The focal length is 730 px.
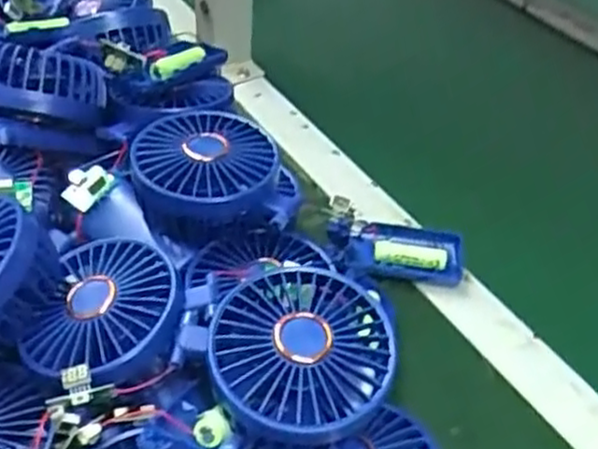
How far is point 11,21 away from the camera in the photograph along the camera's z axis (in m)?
0.534

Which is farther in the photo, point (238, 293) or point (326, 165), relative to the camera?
point (326, 165)

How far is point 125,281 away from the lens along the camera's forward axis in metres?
0.381

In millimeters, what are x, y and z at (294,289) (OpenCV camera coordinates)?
(-2, 33, 369)

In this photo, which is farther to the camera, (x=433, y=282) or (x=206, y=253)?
(x=433, y=282)

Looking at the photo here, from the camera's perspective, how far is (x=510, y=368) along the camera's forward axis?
1.472 ft

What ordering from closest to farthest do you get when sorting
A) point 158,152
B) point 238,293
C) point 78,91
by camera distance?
point 238,293 → point 158,152 → point 78,91

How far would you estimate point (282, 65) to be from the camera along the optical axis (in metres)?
0.891

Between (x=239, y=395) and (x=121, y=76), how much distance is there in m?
0.246

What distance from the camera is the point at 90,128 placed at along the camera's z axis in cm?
47.6

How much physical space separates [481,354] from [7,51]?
13.98 inches

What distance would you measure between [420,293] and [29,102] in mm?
280

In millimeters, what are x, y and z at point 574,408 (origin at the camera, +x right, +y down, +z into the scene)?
(161, 108, 428)

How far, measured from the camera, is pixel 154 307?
1.198 feet

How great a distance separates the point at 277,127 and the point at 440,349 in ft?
0.858

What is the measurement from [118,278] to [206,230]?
71 mm

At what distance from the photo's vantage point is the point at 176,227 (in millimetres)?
452

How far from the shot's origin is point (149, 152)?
0.430 m

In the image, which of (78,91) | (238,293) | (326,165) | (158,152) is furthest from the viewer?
(326,165)

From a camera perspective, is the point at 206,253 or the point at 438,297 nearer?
the point at 206,253

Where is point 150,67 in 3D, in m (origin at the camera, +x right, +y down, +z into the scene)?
(-0.099, -0.105, 0.484)

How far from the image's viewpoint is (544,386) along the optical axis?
0.438 meters
